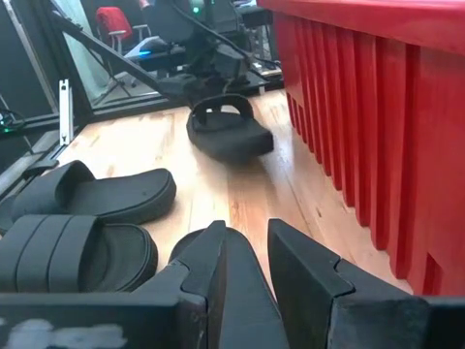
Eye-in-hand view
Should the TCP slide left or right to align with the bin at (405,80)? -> right
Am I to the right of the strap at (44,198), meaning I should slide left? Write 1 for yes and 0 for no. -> 1
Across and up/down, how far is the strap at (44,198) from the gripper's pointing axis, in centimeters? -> 20.8 left, 9.2 down
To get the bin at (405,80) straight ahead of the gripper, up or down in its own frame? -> up
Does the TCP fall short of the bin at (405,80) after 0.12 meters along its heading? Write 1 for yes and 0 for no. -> 0
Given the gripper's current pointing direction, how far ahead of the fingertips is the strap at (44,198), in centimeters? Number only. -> 22.6
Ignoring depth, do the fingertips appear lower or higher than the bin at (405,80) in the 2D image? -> lower
